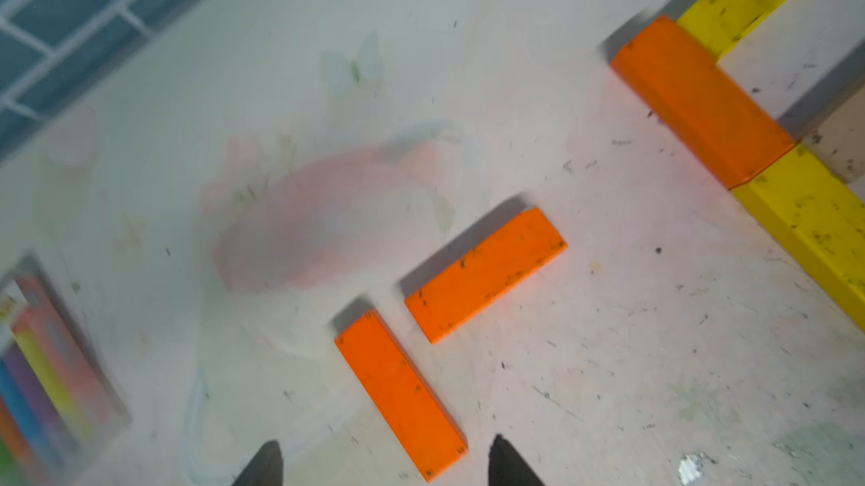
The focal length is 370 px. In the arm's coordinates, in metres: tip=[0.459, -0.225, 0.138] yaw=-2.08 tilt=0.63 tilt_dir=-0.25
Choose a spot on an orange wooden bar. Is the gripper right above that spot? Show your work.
Orange wooden bar: pixel (527, 242)
Spot straight below the gripper: (424, 356)
Offset right in the picture ≈ 0.059 m
Offset up in the picture ≈ 0.061 m
Picture right, in the arm's axes = (cos(yaw), sin(yaw)) = (cos(-2.08), sin(-2.08)) = (-0.487, -0.873)
Picture up, in the arm's axes = (-sin(yaw), cos(yaw)) = (0.873, -0.487)
Move = offset right × picture right + offset up × picture up = 0.059 × (-0.487, -0.873) + 0.061 × (0.873, -0.487) = (0.025, -0.081) m
New position = tip + move = (0.459, -0.225) + (0.025, -0.081) = (0.484, -0.306) m
Distance to move = √(0.025² + (-0.081)²) = 0.085 m
Lined up (within 0.02 m)? 0.085 ≥ 0.02, so no
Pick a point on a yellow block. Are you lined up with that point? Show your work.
Yellow block: pixel (748, 7)
Spot straight below the gripper: (424, 356)
Offset right in the picture ≈ 0.169 m
Offset up in the picture ≈ 0.170 m
Picture right, in the arm's axes = (cos(yaw), sin(yaw)) = (cos(-2.08), sin(-2.08)) = (-0.487, -0.873)
Picture up, in the arm's axes = (-sin(yaw), cos(yaw)) = (0.873, -0.487)
Move = offset right × picture right + offset up × picture up = 0.169 × (-0.487, -0.873) + 0.170 × (0.873, -0.487) = (0.066, -0.230) m
New position = tip + move = (0.459, -0.225) + (0.066, -0.230) = (0.525, -0.455) m
Distance to move = √(0.066² + (-0.230)²) = 0.239 m
Lined up (within 0.02 m)? 0.239 ≥ 0.02, so no
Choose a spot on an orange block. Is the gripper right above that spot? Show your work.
Orange block: pixel (669, 68)
Spot straight below the gripper: (424, 356)
Offset right in the picture ≈ 0.131 m
Offset up in the picture ≈ 0.143 m
Picture right, in the arm's axes = (cos(yaw), sin(yaw)) = (cos(-2.08), sin(-2.08)) = (-0.487, -0.873)
Picture up, in the arm's axes = (-sin(yaw), cos(yaw)) = (0.873, -0.487)
Move = offset right × picture right + offset up × picture up = 0.131 × (-0.487, -0.873) + 0.143 × (0.873, -0.487) = (0.061, -0.184) m
New position = tip + move = (0.459, -0.225) + (0.061, -0.184) = (0.520, -0.409) m
Distance to move = √(0.061² + (-0.184)²) = 0.194 m
Lined up (within 0.02 m)? 0.194 ≥ 0.02, so no
